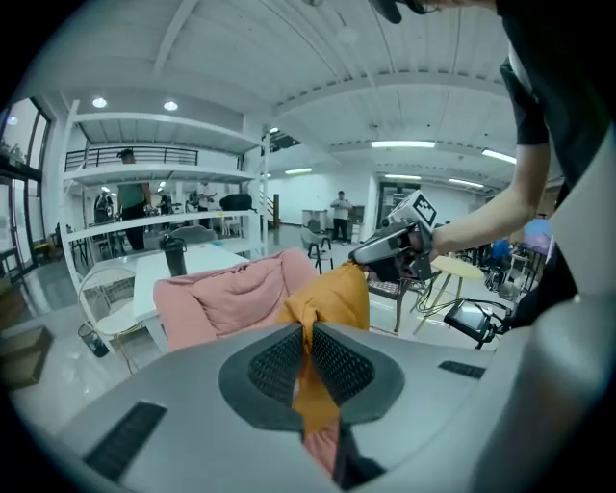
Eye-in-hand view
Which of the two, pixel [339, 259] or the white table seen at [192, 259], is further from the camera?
My answer is pixel [339, 259].
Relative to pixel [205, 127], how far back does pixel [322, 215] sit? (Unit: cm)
That's about 391.5 cm.
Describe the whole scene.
This is a wide fisheye view of a large, bright indoor room with a white ceiling, tall white shelving, and tables and chairs. A pink padded seat and a mustard-yellow cloth item are in the middle, and a person's arm reaches in from the right with a second gripper device. Several other people are standing in the background.
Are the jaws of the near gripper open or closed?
Closed on something
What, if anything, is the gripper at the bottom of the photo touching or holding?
It is holding a piece of mustard-yellow fabric.
